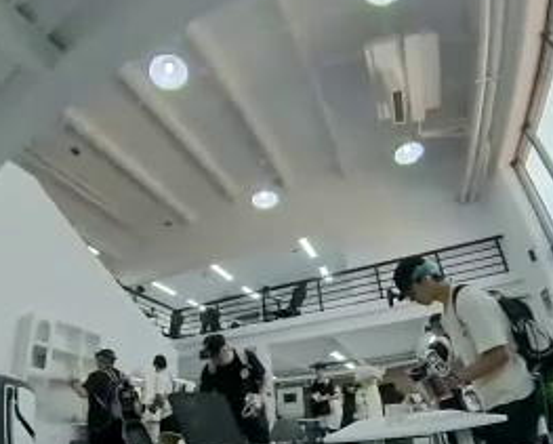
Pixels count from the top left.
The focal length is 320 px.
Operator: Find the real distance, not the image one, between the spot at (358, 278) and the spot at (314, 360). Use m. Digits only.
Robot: 2.2
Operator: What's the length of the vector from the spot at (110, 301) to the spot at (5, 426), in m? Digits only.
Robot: 3.0
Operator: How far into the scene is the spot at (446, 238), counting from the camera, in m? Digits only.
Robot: 6.0
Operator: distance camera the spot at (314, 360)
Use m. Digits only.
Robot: 6.8
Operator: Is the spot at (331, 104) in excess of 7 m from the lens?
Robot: no
